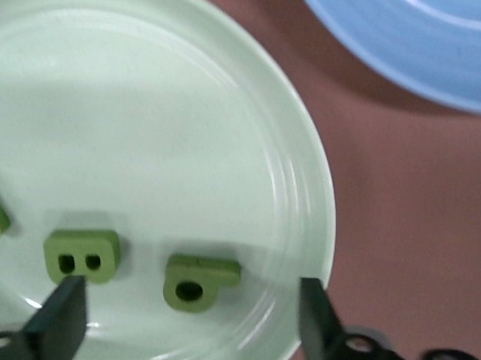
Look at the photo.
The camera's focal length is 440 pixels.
Along the tool axis, the green plate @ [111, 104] sits beyond the tool tip by 1.8 centimeters.
In the wrist camera view, aligning the jaws with the green plate takes a move of 3.3 centimeters left and 7.7 centimeters up.
